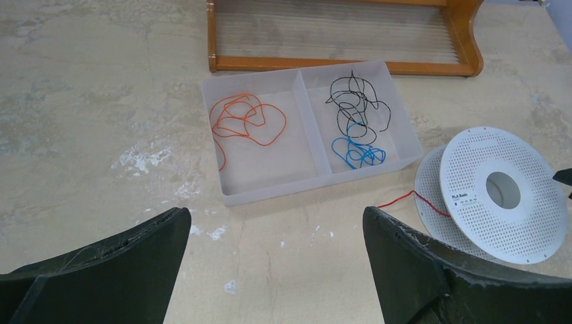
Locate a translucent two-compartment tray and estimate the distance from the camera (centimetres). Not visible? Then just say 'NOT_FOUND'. (291, 162), 43.5 centimetres
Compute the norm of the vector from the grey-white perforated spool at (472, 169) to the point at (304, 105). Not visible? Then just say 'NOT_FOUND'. 25.8 centimetres
